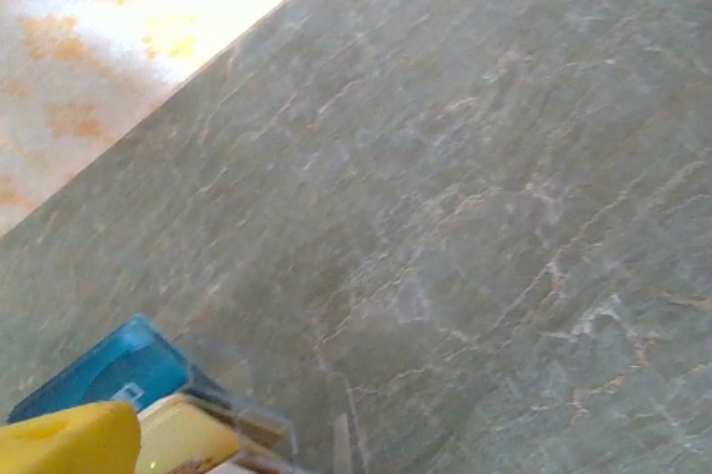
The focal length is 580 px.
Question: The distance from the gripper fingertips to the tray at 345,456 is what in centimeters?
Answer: ~20.8cm

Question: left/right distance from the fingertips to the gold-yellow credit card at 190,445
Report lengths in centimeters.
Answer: 9.4cm to the left

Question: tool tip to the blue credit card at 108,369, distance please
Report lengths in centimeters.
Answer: ~18.7cm

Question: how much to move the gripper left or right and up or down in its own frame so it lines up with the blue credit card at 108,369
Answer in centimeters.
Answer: 12.8cm to the left / 8.2cm down

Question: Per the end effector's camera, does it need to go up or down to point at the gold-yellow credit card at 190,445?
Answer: down

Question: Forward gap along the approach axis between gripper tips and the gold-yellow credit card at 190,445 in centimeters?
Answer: ~9.2cm

